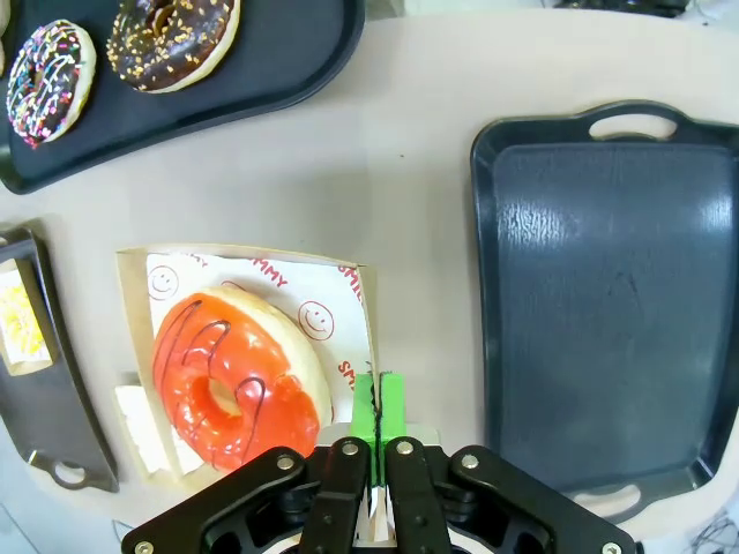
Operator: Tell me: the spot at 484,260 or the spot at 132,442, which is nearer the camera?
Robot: the spot at 484,260
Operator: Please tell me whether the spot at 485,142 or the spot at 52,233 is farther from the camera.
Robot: the spot at 52,233
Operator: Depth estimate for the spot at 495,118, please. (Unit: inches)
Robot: about 12.1 in
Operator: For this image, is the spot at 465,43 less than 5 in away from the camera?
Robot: no
